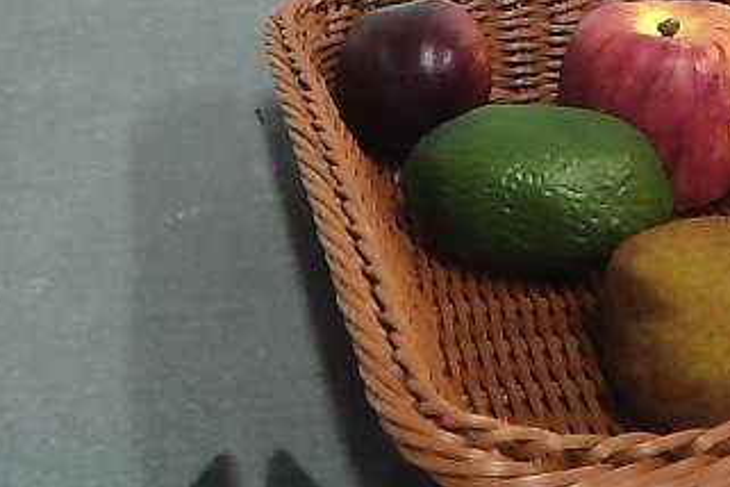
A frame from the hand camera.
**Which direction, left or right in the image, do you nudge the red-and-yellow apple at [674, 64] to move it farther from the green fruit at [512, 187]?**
Right

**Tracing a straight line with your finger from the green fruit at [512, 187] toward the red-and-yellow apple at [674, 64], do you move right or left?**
Right

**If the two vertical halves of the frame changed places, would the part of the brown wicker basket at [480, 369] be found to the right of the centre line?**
No

